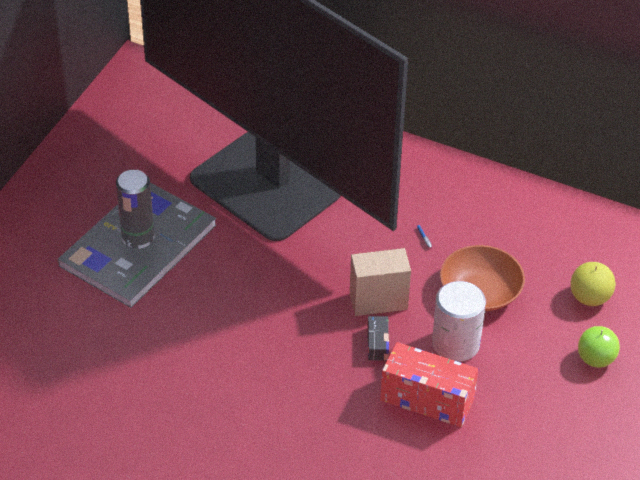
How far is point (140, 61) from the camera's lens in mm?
3057

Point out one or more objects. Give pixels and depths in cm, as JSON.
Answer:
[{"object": "can", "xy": [135, 209], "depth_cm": 265.2}]

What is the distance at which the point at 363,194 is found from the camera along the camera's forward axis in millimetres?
2640

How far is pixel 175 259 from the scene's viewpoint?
8.925 ft

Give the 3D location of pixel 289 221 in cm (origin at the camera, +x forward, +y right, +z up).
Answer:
(278.0, -5.0, 3.0)

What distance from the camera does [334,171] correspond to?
2663 millimetres

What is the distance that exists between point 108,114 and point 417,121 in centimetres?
59.5

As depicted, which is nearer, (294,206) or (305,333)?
(305,333)

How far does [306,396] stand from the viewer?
255.0 cm

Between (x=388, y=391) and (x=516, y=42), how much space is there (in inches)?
29.42

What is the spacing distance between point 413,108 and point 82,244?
2.462ft

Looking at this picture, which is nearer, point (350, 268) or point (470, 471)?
point (470, 471)

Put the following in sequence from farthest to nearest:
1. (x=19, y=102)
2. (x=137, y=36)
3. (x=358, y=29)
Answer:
(x=137, y=36) > (x=19, y=102) > (x=358, y=29)

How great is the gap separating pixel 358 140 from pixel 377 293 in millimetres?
242

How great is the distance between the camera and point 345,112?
8.374ft

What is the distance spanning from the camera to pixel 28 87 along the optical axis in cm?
280.5

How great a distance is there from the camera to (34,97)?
2836mm

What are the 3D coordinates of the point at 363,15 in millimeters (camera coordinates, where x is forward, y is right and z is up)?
(3061, 78, 404)
